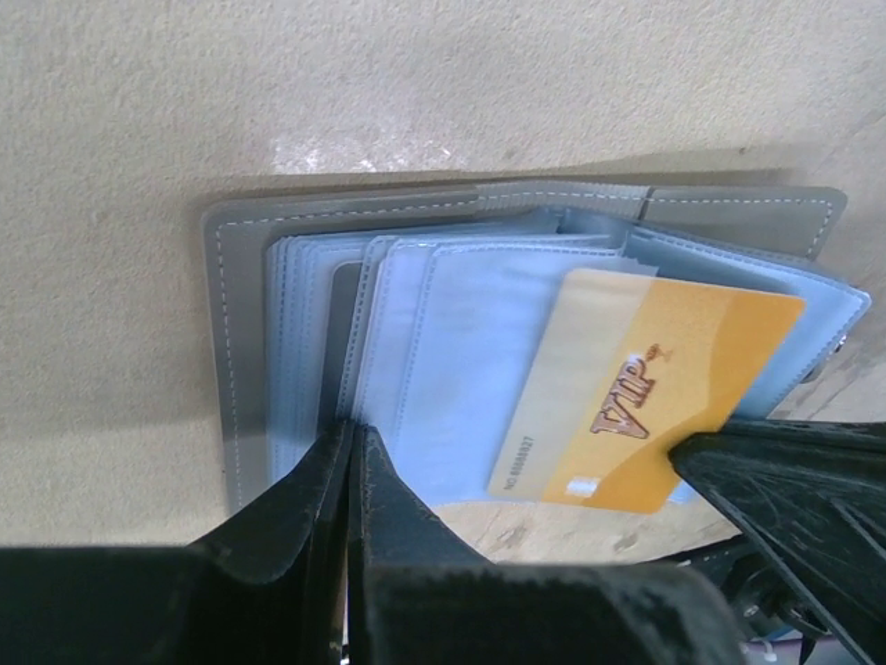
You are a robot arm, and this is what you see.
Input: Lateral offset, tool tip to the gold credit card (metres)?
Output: 0.074 to the right
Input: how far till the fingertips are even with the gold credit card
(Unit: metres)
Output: 0.012
